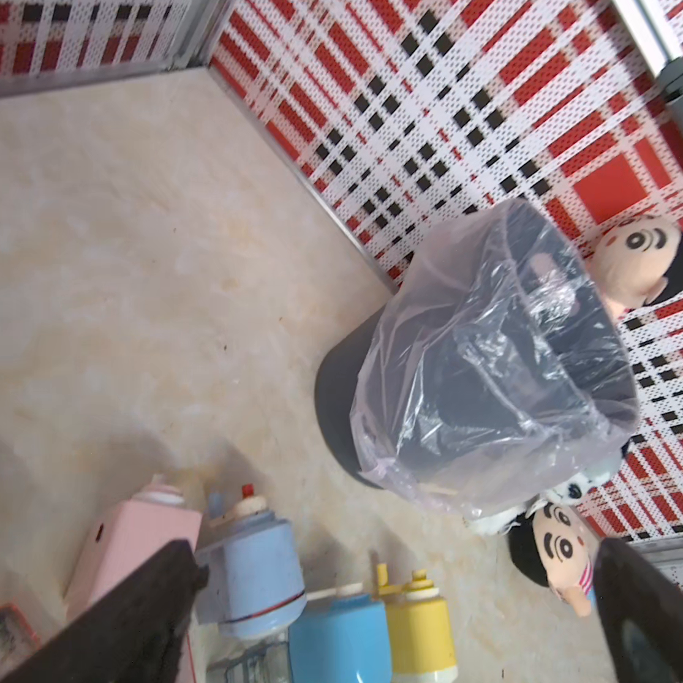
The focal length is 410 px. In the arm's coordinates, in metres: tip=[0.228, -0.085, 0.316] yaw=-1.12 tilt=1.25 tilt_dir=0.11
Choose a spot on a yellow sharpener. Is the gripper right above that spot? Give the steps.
Yellow sharpener: at (424, 661)
Spot straight below the gripper: (62, 623)
Error right in the image ~ 0.270 m
Error up in the image ~ -0.021 m
Image right, in the arm's axes = (cos(yaw), sin(yaw)) = (cos(-1.12), sin(-1.12)) = (0.436, -0.900)
Image up, in the arm's axes = (-sin(yaw), cos(yaw)) = (0.900, 0.436)
Move = error right * image right + error up * image up = 0.270 * (0.436, -0.900) + (-0.021) * (0.900, 0.436) = (0.099, -0.252) m
New position = tip + move = (0.228, -0.085) + (0.099, -0.252) = (0.327, -0.337) m
Distance to move = sqrt(0.099**2 + (-0.252)**2) = 0.271 m
Lined up (within 0.02 m)? 0.271 >= 0.02, so no
